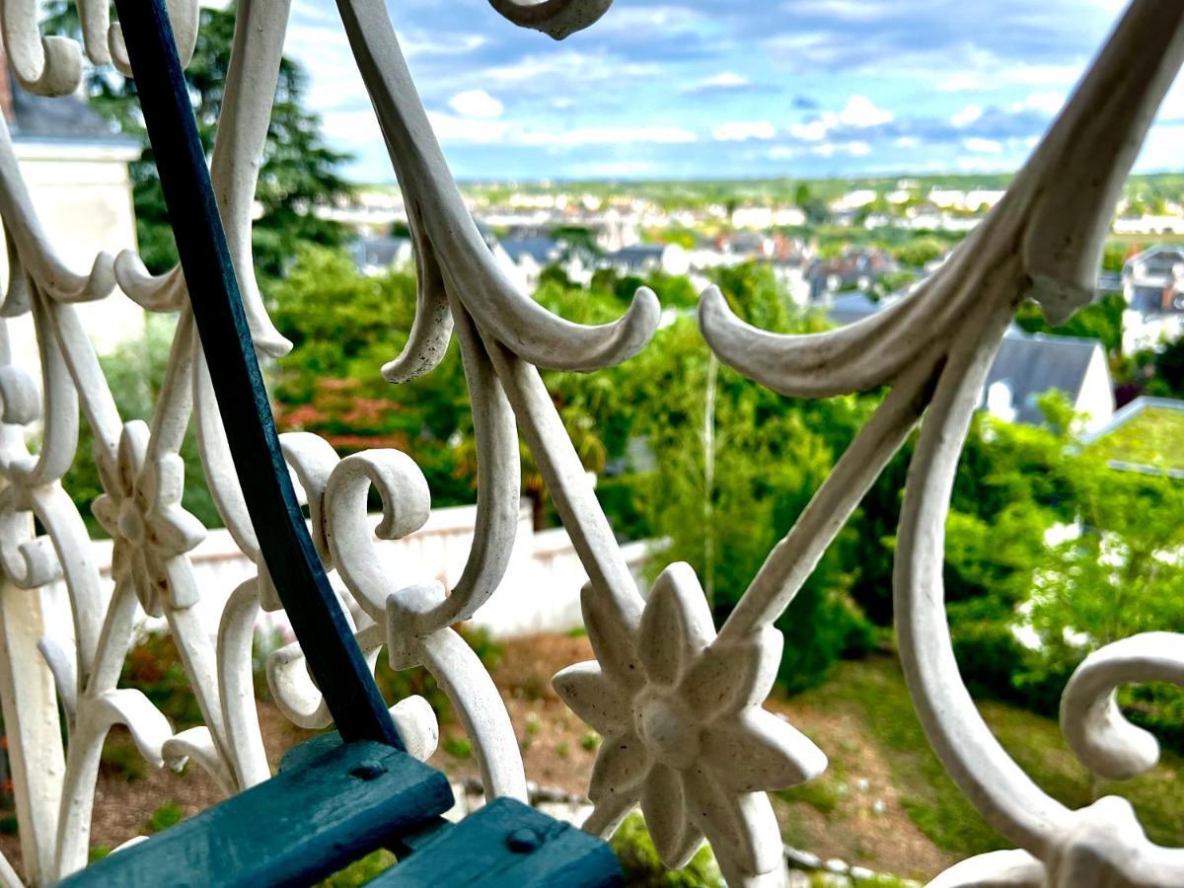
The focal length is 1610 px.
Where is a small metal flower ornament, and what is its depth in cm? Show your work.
Location: (148, 522)
Opposite edges: (129, 422), (162, 612)
Span in the image = √((162 − 129)² + (612 − 422)²) = 193 px
Physical span ≈ 8.5 cm
Distance = focal length × physical span ÷ span in the image = 1610 × 8.5 ÷ 193 = 70.9 cm
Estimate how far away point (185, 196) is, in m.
0.666
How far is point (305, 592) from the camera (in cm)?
66.3
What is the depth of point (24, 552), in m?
0.746
